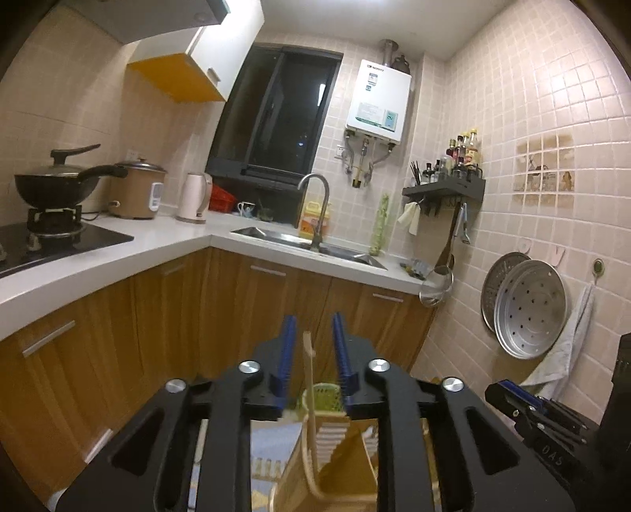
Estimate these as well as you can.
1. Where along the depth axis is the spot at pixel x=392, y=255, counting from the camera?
About 54.6in.
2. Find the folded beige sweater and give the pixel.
Can't see any folded beige sweater.
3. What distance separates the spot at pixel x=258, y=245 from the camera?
About 36.6in.
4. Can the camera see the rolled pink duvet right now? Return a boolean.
False
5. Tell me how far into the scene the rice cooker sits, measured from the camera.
About 30.2in.
